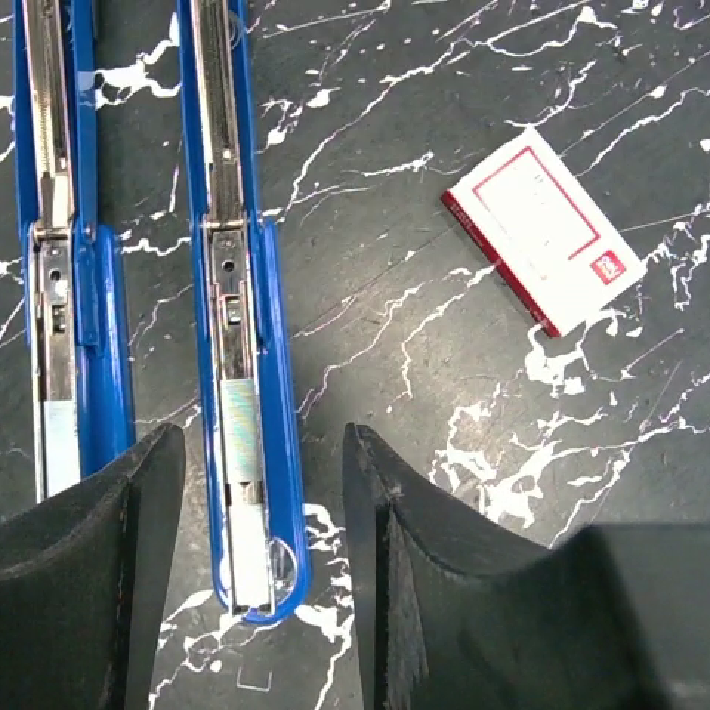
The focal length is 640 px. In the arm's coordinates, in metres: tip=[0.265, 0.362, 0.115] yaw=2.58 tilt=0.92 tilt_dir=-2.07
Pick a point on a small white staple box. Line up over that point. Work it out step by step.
Small white staple box: pixel (561, 255)
Where the gripper would land: (288, 419)
Error right in the picture ≈ 0.099 m
Error up in the picture ≈ 0.060 m
Picture right, in the arm's axes = (cos(yaw), sin(yaw)) = (cos(2.58), sin(2.58)) = (-0.846, 0.533)
Picture up, in the arm's axes = (-sin(yaw), cos(yaw)) = (-0.533, -0.846)
Move = error right × picture right + error up × picture up = 0.099 × (-0.846, 0.533) + 0.060 × (-0.533, -0.846) = (-0.116, 0.002) m
Target = tip + move = (0.265, 0.362) + (-0.116, 0.002) = (0.149, 0.364) m
Distance to move = √((-0.116)² + 0.002²) = 0.116 m
Lined up to begin with (within 0.02 m)? 0.116 ≥ 0.02, so no
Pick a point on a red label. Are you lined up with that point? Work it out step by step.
Red label: pixel (608, 269)
Where the gripper would land: (288, 419)
Error right in the picture ≈ 0.116 m
Error up in the picture ≈ 0.054 m
Picture right, in the arm's axes = (cos(yaw), sin(yaw)) = (cos(2.58), sin(2.58)) = (-0.846, 0.533)
Picture up, in the arm's axes = (-sin(yaw), cos(yaw)) = (-0.533, -0.846)
Move = error right × picture right + error up × picture up = 0.116 × (-0.846, 0.533) + 0.054 × (-0.533, -0.846) = (-0.127, 0.016) m
Target = tip + move = (0.265, 0.362) + (-0.127, 0.016) = (0.138, 0.378) m
Distance to move = √((-0.127)² + 0.016²) = 0.128 m
Lined up (within 0.02 m)? 0.128 ≥ 0.02, so no
